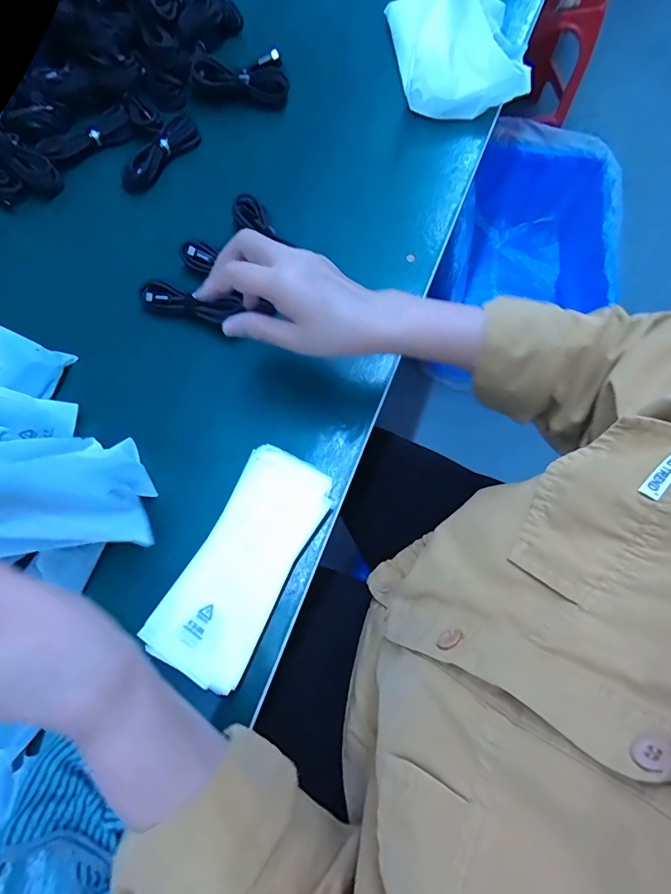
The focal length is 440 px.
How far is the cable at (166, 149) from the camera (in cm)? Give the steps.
Edge pixels: (123, 187), (195, 123)
Physical size ~ 10.9 cm
Size in pixels = sqrt((195 - 123)**2 + (187 - 123)**2) = 96 px
Depth = focal length * physical size / size in pixels = 440 * 10.9 / 96 = 50.0 cm
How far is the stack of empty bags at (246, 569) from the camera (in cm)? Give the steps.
Edge pixels: (310, 464), (179, 671)
Physical size ~ 20.1 cm
Size in pixels = sqrt((310 - 179)**2 + (671 - 464)**2) = 245 px
Depth = focal length * physical size / size in pixels = 440 * 20.1 / 245 = 36.1 cm
